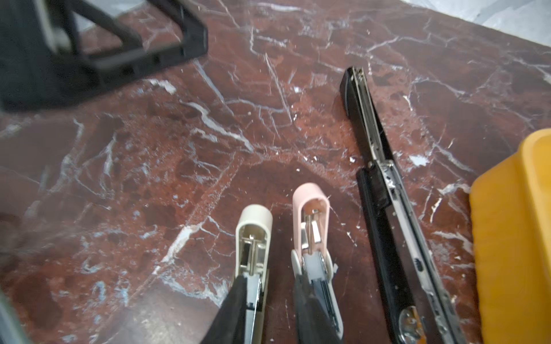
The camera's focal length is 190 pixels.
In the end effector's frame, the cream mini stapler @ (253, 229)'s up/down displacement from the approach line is 3 mm up.
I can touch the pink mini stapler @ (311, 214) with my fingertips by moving 32 mm right, 2 mm up and 48 mm forward.
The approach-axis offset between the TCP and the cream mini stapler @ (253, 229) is 33 mm.
